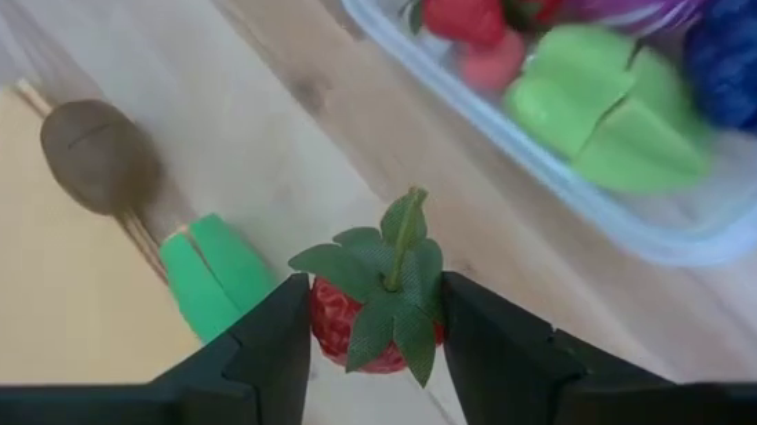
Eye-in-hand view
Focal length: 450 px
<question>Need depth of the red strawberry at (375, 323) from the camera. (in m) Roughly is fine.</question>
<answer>Somewhere near 0.09 m.</answer>
